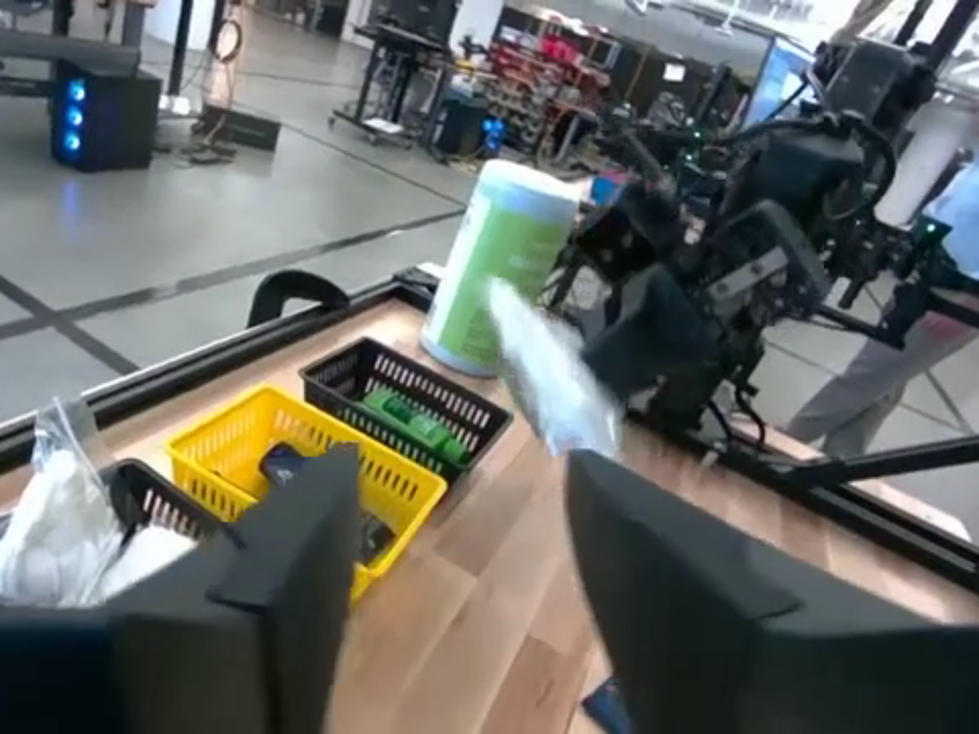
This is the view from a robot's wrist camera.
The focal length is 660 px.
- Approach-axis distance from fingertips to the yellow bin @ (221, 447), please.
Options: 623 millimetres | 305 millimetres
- 305 millimetres
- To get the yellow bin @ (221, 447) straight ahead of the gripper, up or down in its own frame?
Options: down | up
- down
